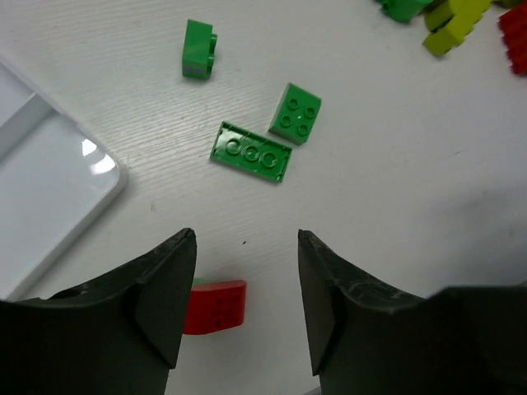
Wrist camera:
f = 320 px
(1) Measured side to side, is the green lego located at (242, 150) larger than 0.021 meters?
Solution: yes
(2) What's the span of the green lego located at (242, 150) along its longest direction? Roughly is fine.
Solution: 0.06 meters
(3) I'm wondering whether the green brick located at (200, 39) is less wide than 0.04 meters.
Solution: yes
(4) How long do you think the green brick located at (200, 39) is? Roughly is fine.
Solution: 0.04 meters
